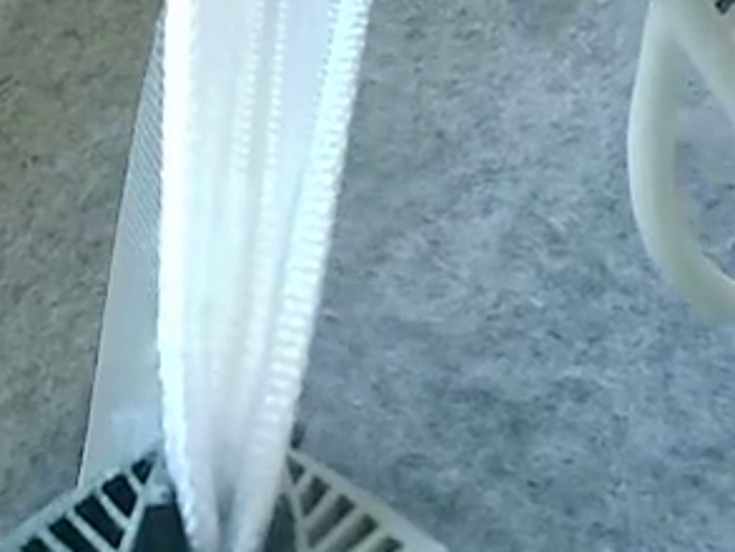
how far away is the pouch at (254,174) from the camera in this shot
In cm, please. 12.7 centimeters.
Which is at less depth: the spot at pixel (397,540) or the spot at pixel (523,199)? The spot at pixel (397,540).
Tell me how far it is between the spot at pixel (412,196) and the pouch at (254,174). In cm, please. 24.3 centimeters.
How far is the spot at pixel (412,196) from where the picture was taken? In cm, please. 36.8 centimeters.
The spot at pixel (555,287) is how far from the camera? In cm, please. 33.5 centimeters.
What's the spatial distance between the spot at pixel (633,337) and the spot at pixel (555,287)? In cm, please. 2.7 centimeters.
